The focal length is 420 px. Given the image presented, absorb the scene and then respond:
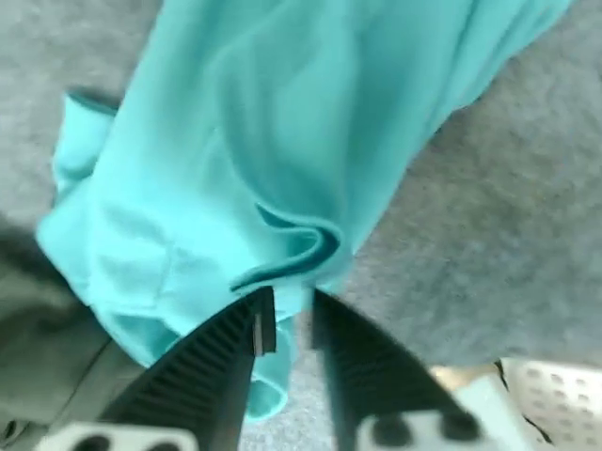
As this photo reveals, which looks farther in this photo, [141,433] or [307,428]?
[307,428]

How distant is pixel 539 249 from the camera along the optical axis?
0.170 metres

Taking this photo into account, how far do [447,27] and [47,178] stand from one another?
0.529 feet

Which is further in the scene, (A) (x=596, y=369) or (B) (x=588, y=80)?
(A) (x=596, y=369)

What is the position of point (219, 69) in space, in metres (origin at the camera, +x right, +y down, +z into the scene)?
(-0.026, -0.052, 0.140)

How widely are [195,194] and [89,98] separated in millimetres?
61

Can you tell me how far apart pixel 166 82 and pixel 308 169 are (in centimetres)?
5.5

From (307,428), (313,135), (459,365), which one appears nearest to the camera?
(313,135)

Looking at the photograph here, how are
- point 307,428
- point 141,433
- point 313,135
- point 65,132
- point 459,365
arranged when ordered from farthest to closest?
1. point 307,428
2. point 459,365
3. point 65,132
4. point 313,135
5. point 141,433

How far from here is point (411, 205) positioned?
171mm

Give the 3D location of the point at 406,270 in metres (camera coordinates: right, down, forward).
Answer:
(0.046, 0.018, 0.179)

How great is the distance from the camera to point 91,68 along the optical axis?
0.159 meters

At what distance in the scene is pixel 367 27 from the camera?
13.4 cm

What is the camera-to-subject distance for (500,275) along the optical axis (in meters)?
0.175

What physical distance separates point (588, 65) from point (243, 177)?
12.9cm

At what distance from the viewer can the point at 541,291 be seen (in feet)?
0.568

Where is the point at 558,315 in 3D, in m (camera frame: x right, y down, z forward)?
(0.106, 0.036, 0.174)

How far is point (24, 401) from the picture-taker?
0.160m

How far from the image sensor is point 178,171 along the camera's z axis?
0.474 ft

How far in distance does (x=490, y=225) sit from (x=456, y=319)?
43mm

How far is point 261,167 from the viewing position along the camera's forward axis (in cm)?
14.2

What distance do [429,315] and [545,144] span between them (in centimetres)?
8.2

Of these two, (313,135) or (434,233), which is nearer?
(313,135)
